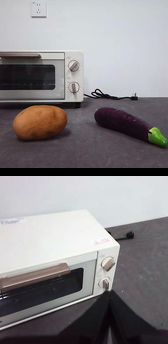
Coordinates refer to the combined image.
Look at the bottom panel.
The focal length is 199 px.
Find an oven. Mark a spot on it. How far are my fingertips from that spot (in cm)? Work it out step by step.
Where the fingertips would meet: pixel (110, 304), depth ≈ 12.3 cm
Oven: pixel (39, 265), depth ≈ 41.1 cm
Forward = object depth − fingertip depth = 41.1 − 12.3 = 28.8 cm
Right of the fingertips ≈ -14.4 cm
Down from the fingertips ≈ -1.2 cm
Distance = √(forward² + right² + down²) = √(28.8² + (-14.4)² + (-1.2)²) = 32.2 cm
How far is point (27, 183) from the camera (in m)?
0.67
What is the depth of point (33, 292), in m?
0.46
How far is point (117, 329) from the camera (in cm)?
9.1
